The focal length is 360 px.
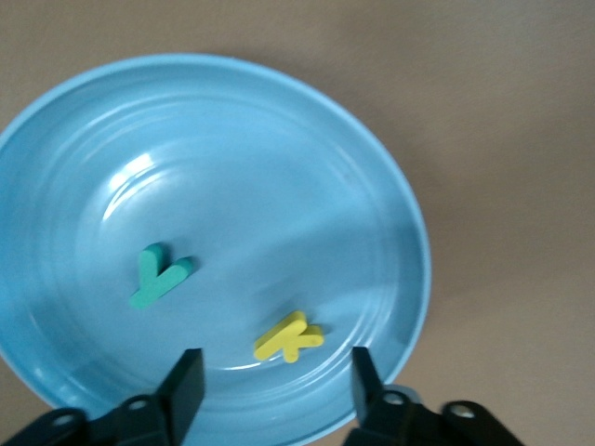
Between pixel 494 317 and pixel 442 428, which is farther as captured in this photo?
pixel 494 317

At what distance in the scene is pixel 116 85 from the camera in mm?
132

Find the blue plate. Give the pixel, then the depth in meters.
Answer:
(232, 166), 0.156 meters

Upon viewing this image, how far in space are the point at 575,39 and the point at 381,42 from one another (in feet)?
0.26

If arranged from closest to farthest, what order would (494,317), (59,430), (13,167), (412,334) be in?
(59,430) < (13,167) < (412,334) < (494,317)

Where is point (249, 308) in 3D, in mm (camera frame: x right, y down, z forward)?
(-26, 41, 182)

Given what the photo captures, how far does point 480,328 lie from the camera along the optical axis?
0.646 feet

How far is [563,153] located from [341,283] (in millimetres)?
119

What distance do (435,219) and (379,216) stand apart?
3.2 cm

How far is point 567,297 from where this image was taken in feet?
0.63

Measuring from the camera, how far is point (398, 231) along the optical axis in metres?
0.16

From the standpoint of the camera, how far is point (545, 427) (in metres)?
0.22

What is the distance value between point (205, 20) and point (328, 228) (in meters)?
0.10

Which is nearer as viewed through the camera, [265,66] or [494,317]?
[265,66]

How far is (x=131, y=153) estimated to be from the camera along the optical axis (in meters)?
0.15

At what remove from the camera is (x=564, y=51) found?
15.0 centimetres

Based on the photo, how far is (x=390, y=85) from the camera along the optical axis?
0.15m

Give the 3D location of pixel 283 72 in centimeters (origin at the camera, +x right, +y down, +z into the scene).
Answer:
(-0.7, -6.4, 14.9)
